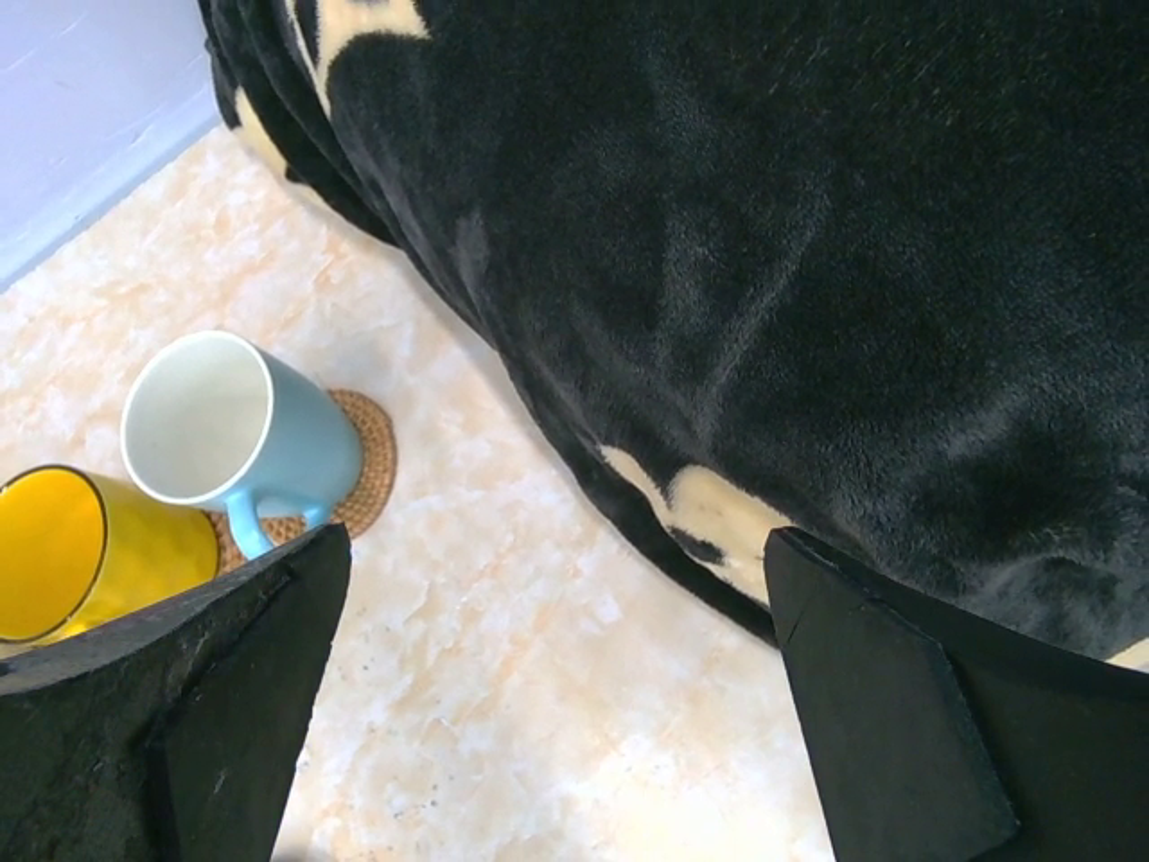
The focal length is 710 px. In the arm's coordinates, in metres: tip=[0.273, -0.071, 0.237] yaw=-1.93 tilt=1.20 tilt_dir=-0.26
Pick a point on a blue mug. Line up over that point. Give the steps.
Blue mug: pixel (228, 431)
Going straight down, the gripper lands at: (673, 611)
Gap right in the picture: about -0.230 m
Gap up in the picture: about 0.094 m
Picture right, in the arm's axes = (cos(yaw), sin(yaw)) = (cos(-1.93), sin(-1.93)) = (-0.352, -0.936)
Picture up, in the arm's axes = (-sin(yaw), cos(yaw)) = (0.936, -0.352)
Move = gap right * picture right + gap up * picture up = -0.230 * (-0.352, -0.936) + 0.094 * (0.936, -0.352) = (0.169, 0.182) m
Goal = tip + move = (0.273, -0.071) + (0.169, 0.182) = (0.442, 0.111) m
Distance to move = sqrt(0.169^2 + 0.182^2) = 0.248 m
Lined up before the move (within 0.02 m)? 0.248 >= 0.02, so no
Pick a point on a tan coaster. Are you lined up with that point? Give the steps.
Tan coaster: pixel (361, 510)
Going straight down, the gripper lands at: (673, 611)
Gap right in the picture: about -0.175 m
Gap up in the picture: about 0.059 m
Picture right, in the arm's axes = (cos(yaw), sin(yaw)) = (cos(-1.93), sin(-1.93)) = (-0.352, -0.936)
Picture up, in the arm's axes = (-sin(yaw), cos(yaw)) = (0.936, -0.352)
Move = gap right * picture right + gap up * picture up = -0.175 * (-0.352, -0.936) + 0.059 * (0.936, -0.352) = (0.117, 0.143) m
Goal = tip + move = (0.273, -0.071) + (0.117, 0.143) = (0.390, 0.072) m
Distance to move = sqrt(0.117^2 + 0.143^2) = 0.185 m
Lined up (within 0.02 m)? 0.185 >= 0.02, so no
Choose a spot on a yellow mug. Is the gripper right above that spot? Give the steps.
Yellow mug: pixel (69, 512)
Going straight down, the gripper lands at: (673, 611)
Gap right in the picture: about -0.322 m
Gap up in the picture: about 0.053 m
Picture right, in the arm's axes = (cos(yaw), sin(yaw)) = (cos(-1.93), sin(-1.93)) = (-0.352, -0.936)
Picture up, in the arm's axes = (-sin(yaw), cos(yaw)) = (0.936, -0.352)
Move = gap right * picture right + gap up * picture up = -0.322 * (-0.352, -0.936) + 0.053 * (0.936, -0.352) = (0.163, 0.283) m
Goal = tip + move = (0.273, -0.071) + (0.163, 0.283) = (0.436, 0.212) m
Distance to move = sqrt(0.163^2 + 0.283^2) = 0.327 m
Lined up (within 0.02 m)? 0.327 >= 0.02, so no
